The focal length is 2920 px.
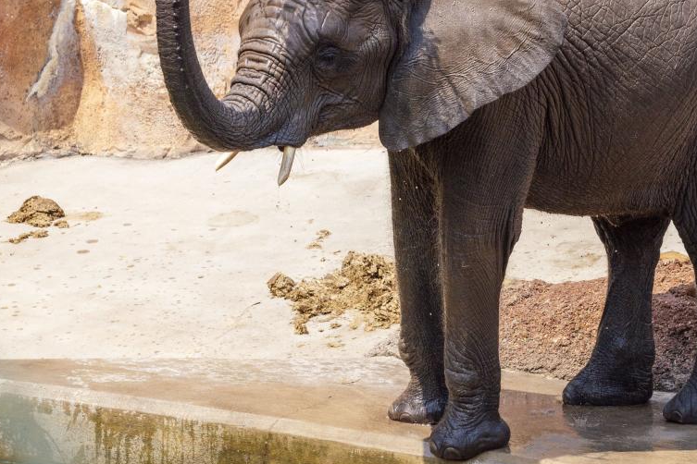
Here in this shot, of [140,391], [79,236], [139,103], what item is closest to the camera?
[140,391]

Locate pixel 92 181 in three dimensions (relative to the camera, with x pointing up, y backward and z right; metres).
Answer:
(0.35, -20.15, -1.77)

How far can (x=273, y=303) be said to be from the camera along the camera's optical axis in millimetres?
15301

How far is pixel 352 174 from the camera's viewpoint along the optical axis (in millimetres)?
19482

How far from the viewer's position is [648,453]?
941cm

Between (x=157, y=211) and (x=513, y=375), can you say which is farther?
(x=157, y=211)

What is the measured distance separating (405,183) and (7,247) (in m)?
7.80

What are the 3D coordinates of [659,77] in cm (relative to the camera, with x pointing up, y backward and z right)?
(53, -1005, 107)

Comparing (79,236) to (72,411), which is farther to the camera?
(79,236)

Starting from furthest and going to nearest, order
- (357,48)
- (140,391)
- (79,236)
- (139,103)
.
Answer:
1. (139,103)
2. (79,236)
3. (140,391)
4. (357,48)

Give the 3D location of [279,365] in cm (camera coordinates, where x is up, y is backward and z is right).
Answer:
(-56, -1220, -29)

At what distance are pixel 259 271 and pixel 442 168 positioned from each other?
7091mm

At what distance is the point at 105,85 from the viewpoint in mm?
21602

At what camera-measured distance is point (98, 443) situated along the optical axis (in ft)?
34.4

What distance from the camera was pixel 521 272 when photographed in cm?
1608

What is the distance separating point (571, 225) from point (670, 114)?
7123 mm

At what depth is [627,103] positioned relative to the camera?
10027mm

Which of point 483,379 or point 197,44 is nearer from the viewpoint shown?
point 483,379

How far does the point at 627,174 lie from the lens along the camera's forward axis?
10313mm

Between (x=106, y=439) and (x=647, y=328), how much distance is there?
7.13 feet

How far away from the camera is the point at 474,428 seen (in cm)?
933

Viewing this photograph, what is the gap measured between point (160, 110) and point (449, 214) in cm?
1213

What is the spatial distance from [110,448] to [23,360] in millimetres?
1962
